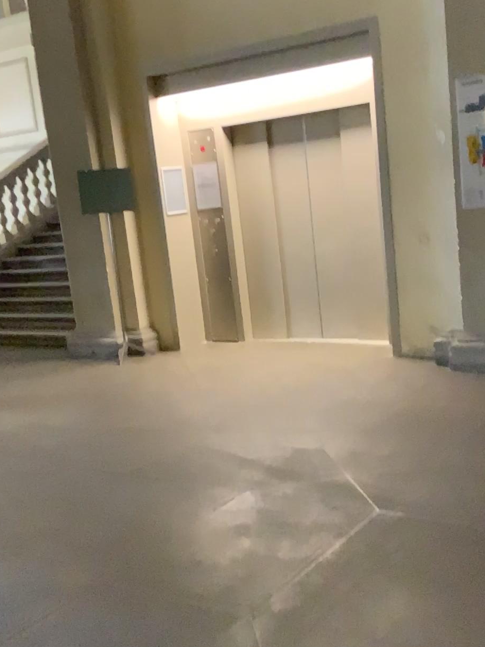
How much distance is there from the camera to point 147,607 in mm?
3143

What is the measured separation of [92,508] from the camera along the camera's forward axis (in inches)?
167

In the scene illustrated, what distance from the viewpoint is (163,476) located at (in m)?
4.59

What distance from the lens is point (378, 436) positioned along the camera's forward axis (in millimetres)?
4851

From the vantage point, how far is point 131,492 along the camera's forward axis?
4.40m

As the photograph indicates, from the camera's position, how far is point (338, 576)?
10.5 ft

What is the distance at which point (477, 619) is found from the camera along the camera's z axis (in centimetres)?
278

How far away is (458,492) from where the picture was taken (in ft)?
12.8

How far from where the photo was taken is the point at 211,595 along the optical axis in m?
3.18
